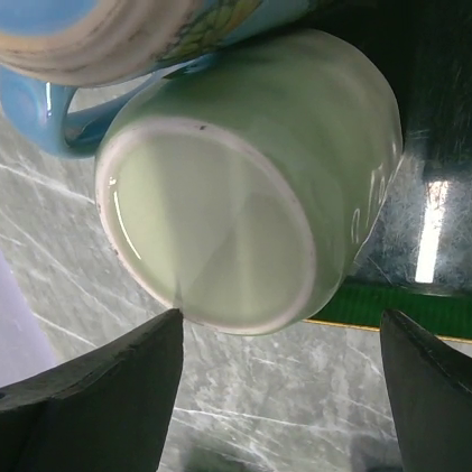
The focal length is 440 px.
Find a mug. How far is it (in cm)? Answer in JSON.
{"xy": [246, 170], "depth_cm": 10.3}
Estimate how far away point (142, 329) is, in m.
0.122
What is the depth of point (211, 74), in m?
0.110
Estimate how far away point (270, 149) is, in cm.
10.1
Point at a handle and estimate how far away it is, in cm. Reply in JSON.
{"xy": [36, 105], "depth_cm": 11.2}
